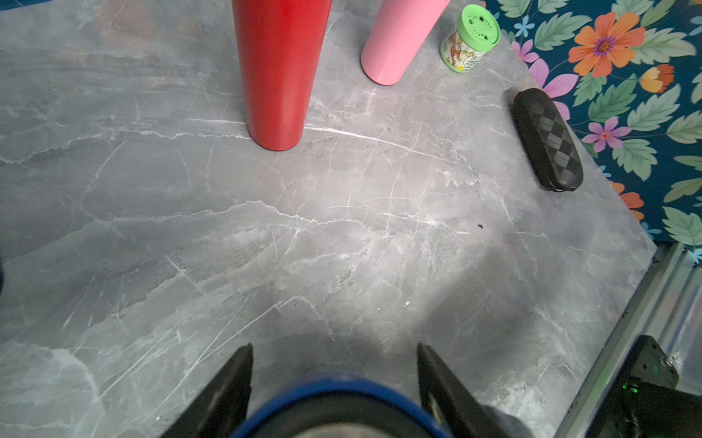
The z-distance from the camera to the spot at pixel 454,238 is 313 millimeters.
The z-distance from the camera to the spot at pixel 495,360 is 290 millimeters.
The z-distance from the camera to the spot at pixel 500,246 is 330 millimeters.
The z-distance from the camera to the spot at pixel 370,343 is 256 millimeters.
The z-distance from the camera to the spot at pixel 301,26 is 152 millimeters.
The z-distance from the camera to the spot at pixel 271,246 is 252 millimeters.
